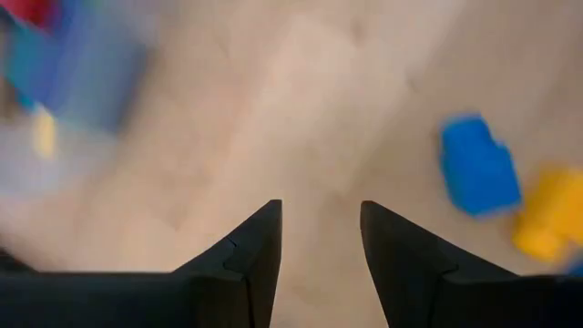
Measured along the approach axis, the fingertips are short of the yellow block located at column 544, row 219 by 2.3 inches.
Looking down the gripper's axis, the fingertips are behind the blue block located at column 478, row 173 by 2.6 inches.
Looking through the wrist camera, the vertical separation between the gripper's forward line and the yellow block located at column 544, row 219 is 1.4 inches down.
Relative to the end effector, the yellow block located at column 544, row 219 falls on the right.
